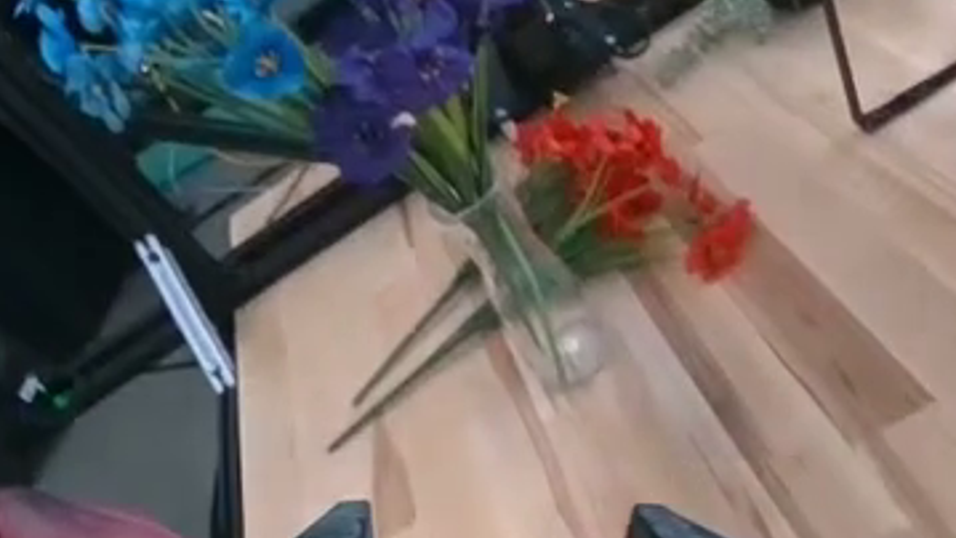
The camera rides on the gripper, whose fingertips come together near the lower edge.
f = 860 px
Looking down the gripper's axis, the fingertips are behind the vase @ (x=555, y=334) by 0.391m.
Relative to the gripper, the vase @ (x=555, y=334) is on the right.
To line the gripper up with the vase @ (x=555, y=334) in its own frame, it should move 0.061m to the right and 0.095m down.
